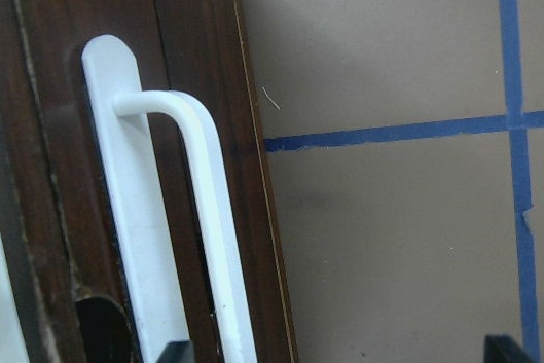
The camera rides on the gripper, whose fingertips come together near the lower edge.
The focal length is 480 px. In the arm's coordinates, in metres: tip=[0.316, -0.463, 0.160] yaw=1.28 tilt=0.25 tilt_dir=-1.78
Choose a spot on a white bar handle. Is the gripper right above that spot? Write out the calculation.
White bar handle: at (118, 101)
Spot straight below the gripper: (380, 234)
Error right in the image: about -0.074 m
Error up in the image: about 0.083 m
Image right, in the arm's axes = (cos(yaw), sin(yaw)) = (cos(1.28), sin(1.28)) = (0.287, 0.958)
Image up, in the arm's axes = (-sin(yaw), cos(yaw)) = (-0.958, 0.287)
Move = error right * image right + error up * image up = -0.074 * (0.287, 0.958) + 0.083 * (-0.958, 0.287) = (-0.101, -0.047) m
Target = tip + move = (0.316, -0.463) + (-0.101, -0.047) = (0.215, -0.510) m
Distance to move = sqrt((-0.101)^2 + (-0.047)^2) = 0.111 m
Lined up (within 0.02 m)? 0.111 >= 0.02, so no
